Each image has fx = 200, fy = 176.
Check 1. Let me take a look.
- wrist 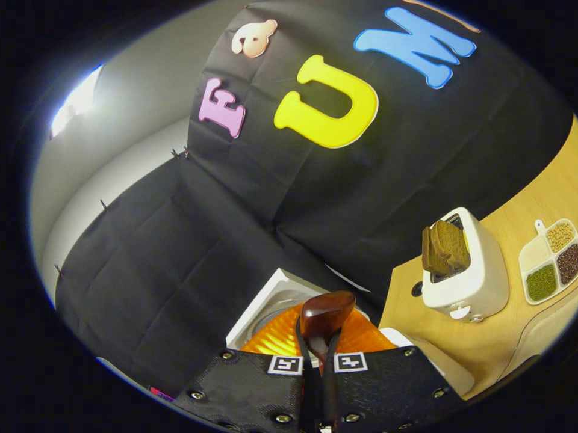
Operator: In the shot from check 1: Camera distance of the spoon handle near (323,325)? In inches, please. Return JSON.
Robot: {"estimate_in": 3.4}
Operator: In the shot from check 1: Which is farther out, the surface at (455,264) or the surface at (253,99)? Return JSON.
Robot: {"estimate": "surface at (253,99)"}
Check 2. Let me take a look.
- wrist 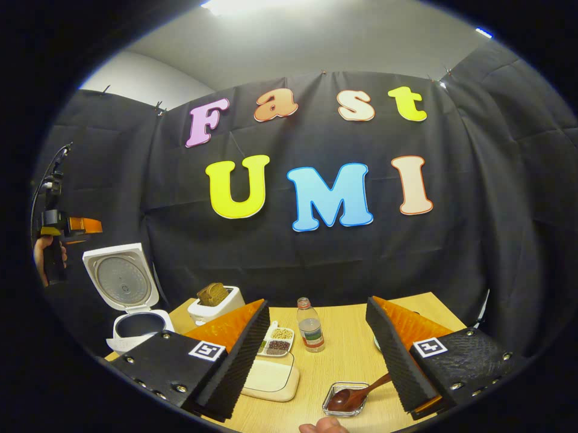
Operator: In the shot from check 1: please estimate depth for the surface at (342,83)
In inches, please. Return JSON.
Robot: {"estimate_in": 17.3}
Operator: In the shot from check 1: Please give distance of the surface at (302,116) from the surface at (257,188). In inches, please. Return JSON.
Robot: {"estimate_in": 15.9}
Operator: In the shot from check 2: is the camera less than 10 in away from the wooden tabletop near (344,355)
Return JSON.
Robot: {"estimate": false}
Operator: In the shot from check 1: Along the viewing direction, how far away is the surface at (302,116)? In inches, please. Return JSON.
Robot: {"estimate_in": 22.3}
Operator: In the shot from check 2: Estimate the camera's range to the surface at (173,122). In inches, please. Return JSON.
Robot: {"estimate_in": 34.6}
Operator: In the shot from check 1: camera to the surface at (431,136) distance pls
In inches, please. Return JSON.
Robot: {"estimate_in": 15.4}
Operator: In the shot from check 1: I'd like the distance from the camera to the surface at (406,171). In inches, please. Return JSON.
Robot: {"estimate_in": 19.5}
